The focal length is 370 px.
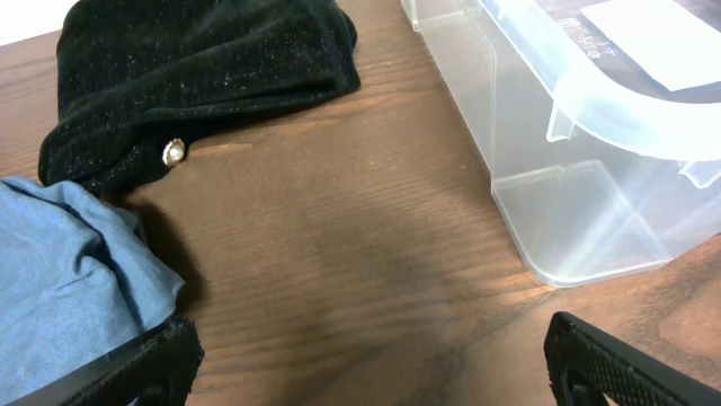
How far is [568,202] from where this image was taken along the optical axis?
143 mm

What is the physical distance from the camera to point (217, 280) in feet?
0.765

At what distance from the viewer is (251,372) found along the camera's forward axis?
19.6 centimetres

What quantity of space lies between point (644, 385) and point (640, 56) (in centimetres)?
30.7

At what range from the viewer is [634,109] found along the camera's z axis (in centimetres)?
9.9

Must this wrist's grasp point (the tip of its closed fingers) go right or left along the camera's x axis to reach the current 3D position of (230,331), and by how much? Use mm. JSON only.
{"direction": "left", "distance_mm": 76}

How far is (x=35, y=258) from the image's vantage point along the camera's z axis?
18.4 centimetres

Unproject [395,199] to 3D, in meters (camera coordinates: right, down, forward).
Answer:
(0.022, -0.003, 0.248)

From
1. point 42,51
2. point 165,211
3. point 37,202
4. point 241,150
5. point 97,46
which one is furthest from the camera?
point 42,51

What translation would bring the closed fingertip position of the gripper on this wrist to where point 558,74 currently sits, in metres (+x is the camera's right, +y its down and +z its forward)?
(0.062, -0.074, 0.018)

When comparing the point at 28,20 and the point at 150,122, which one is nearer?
the point at 150,122

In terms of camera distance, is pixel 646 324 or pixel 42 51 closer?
pixel 646 324

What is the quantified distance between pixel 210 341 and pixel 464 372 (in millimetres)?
142

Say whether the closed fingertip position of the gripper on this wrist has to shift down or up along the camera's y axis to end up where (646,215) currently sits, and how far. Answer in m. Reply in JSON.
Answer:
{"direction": "up", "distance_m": 0.029}

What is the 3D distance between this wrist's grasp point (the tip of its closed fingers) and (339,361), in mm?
110

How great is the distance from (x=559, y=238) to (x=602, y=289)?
0.058 metres

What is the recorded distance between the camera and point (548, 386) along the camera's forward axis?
0.171 meters

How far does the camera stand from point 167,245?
0.256m

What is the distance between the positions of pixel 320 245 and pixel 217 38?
0.198 meters

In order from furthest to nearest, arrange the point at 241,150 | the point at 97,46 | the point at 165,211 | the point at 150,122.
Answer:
the point at 97,46
the point at 241,150
the point at 165,211
the point at 150,122

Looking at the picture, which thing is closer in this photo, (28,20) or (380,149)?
(380,149)

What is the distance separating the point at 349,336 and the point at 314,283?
0.128 feet

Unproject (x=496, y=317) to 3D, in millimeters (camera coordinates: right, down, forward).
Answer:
(71, 60, 193)

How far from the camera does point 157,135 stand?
0.888ft

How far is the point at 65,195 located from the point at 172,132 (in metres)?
0.099

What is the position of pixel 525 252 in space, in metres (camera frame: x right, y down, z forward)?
(0.091, 0.027, 0.204)

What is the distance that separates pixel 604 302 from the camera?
189 mm
